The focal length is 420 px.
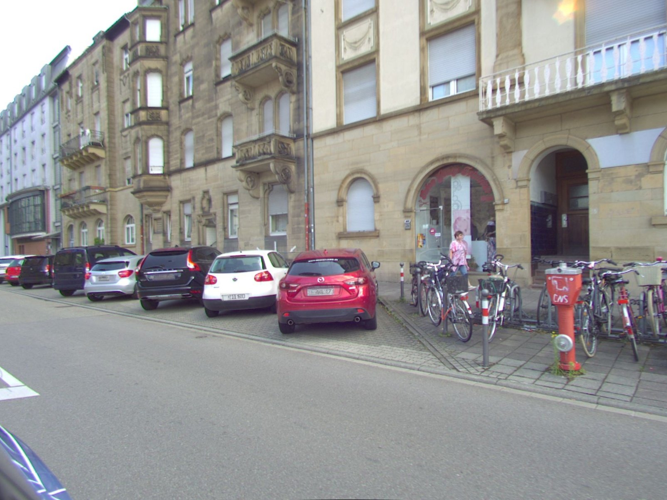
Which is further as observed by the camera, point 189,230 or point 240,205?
point 189,230

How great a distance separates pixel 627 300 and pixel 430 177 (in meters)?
8.29

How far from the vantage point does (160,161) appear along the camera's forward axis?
78.0ft

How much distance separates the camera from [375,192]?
13771 mm

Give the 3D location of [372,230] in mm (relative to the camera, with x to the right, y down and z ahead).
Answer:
(1343, -651, 14192)

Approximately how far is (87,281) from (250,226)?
6684mm

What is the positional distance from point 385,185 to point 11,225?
159 ft

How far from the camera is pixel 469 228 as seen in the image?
1198 cm

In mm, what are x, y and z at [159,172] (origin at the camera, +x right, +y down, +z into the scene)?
(-10972, -4766, 26808)

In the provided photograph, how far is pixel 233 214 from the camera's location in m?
20.5

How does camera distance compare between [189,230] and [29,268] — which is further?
[189,230]

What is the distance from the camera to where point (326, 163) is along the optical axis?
15347mm

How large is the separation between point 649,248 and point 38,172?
4868cm

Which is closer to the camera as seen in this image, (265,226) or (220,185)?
(265,226)

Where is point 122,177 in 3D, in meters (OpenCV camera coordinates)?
(-13.81, -4.62, 27.97)

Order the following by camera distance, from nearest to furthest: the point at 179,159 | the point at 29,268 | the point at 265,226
the point at 265,226, the point at 29,268, the point at 179,159

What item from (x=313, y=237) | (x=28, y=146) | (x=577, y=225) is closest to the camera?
(x=577, y=225)

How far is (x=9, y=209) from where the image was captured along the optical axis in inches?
1998

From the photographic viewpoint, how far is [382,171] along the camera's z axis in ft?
44.6

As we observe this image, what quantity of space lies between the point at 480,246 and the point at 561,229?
2667mm

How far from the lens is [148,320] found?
1032cm

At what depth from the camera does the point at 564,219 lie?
12.3m

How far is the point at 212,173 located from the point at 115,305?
896cm
